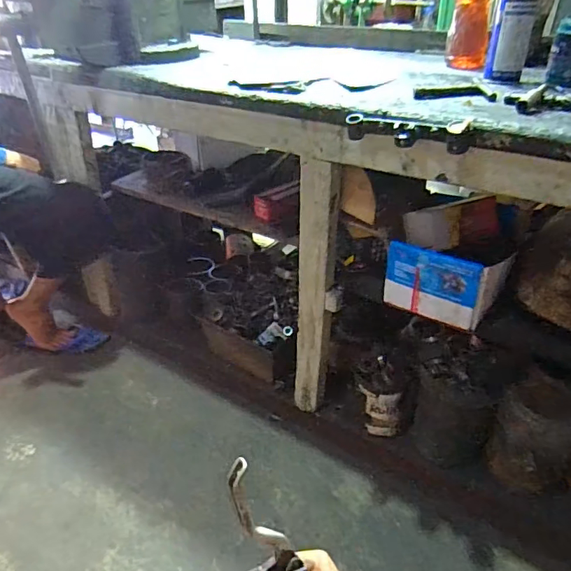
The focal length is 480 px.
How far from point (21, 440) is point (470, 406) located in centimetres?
111.5

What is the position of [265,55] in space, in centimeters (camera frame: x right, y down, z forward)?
(-4.7, -54.8, 114.5)

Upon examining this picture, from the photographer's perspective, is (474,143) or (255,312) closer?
(474,143)

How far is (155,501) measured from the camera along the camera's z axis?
3.619ft

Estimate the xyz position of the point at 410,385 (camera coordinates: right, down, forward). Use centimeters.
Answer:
(28.6, 23.0, 109.1)

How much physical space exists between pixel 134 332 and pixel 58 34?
84.4 cm

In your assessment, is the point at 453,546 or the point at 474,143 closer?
the point at 474,143

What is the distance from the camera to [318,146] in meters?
0.857

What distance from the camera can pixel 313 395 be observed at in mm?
1164

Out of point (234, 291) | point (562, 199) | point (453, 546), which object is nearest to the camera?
point (562, 199)

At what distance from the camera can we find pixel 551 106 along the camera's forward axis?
72.5 centimetres

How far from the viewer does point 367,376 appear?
1.058m

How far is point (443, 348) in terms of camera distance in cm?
104.6

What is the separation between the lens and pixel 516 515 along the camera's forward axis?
3.313ft

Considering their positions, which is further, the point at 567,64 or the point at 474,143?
the point at 567,64

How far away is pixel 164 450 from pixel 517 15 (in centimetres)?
117.7

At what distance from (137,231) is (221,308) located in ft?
1.334

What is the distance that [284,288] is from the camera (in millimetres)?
1320

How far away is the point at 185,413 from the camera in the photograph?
1.266 m

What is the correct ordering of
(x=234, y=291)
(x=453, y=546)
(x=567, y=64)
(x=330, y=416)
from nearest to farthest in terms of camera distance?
1. (x=567, y=64)
2. (x=453, y=546)
3. (x=330, y=416)
4. (x=234, y=291)

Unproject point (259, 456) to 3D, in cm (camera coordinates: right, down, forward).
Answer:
(-6.1, 40.9, 114.1)

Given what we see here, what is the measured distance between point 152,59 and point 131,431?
0.917 meters

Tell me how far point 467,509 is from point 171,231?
44.34 inches
